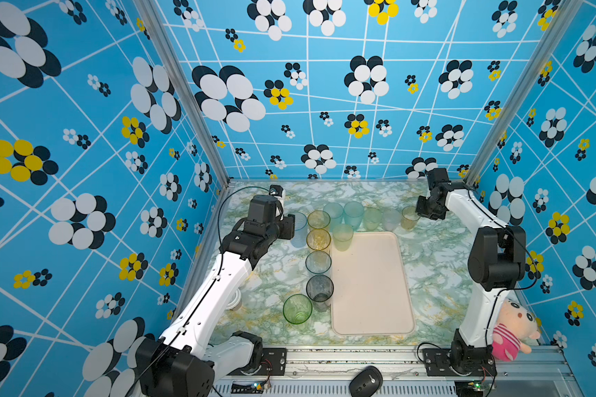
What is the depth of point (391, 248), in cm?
101.0
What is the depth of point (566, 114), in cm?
75.9
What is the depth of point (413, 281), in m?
0.915
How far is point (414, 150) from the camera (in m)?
1.141
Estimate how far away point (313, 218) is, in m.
0.930
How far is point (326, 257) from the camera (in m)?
0.837
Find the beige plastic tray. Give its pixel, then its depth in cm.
(361, 293), 87.9 cm
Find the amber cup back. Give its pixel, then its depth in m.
(323, 220), 0.974 m
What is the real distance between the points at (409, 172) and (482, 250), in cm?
75.1
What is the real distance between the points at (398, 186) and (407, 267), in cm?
41.8
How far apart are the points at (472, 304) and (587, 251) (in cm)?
37.8
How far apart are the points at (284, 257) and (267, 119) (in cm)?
55.3
